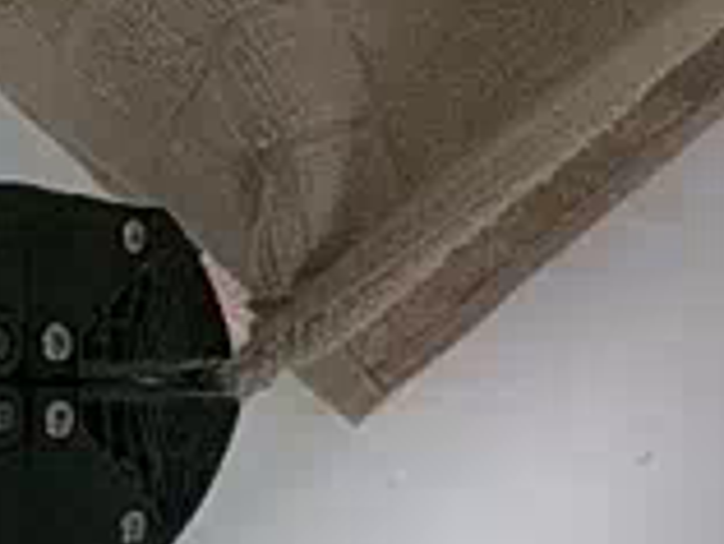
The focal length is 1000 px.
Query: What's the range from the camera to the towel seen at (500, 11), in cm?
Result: 24.9 cm
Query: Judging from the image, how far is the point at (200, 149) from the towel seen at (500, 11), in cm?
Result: 8.2 cm
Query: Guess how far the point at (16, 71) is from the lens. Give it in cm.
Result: 26.5 cm
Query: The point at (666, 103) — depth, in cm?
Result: 29.0 cm
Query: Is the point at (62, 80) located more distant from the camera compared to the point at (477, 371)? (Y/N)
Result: N
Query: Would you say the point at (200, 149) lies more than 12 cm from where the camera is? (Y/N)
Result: Y
